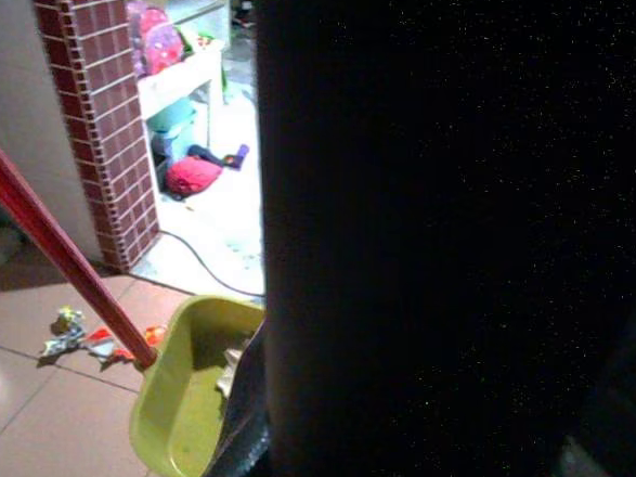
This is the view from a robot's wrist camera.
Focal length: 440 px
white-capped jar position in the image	White-capped jar not found
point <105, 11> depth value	78.1cm
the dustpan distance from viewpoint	64.0cm
